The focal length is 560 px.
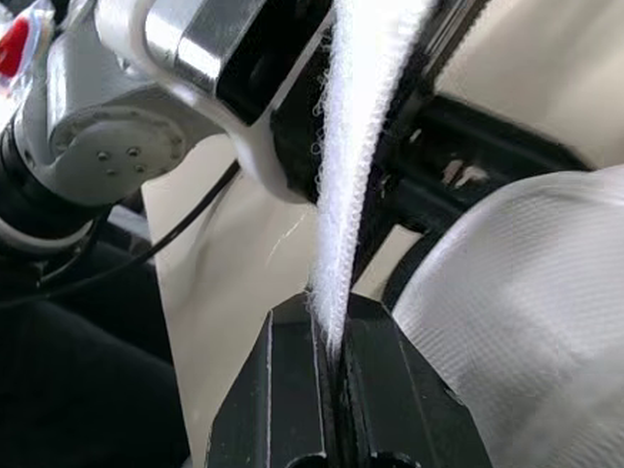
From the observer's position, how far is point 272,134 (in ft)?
0.463

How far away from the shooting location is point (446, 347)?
0.109 meters

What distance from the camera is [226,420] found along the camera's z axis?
66 millimetres

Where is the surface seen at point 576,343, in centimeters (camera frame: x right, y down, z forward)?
(4.4, 1.8, 9.4)

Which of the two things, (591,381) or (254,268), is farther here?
(254,268)

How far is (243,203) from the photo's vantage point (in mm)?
325

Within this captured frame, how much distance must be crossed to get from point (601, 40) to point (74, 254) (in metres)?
0.257

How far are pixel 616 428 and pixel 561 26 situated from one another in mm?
193

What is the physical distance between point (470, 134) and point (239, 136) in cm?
5.9

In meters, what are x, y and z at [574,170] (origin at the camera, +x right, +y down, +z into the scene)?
(0.059, -0.014, 0.129)

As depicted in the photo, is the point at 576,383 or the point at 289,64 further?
the point at 289,64

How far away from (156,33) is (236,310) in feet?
0.649

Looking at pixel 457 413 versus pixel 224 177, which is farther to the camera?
pixel 224 177

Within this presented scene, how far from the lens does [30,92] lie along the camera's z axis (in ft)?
0.721

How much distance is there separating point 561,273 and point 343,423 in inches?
2.25

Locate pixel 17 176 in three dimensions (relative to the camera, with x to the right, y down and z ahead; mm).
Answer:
(-124, -24, 230)

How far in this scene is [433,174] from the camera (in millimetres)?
152

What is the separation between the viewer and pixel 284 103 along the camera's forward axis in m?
0.134

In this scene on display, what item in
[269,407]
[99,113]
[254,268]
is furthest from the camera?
[254,268]

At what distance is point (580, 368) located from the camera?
90mm

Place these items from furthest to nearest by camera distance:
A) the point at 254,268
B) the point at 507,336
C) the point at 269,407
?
the point at 254,268
the point at 507,336
the point at 269,407

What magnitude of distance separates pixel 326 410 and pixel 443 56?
0.115 m

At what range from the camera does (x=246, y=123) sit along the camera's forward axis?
0.420ft
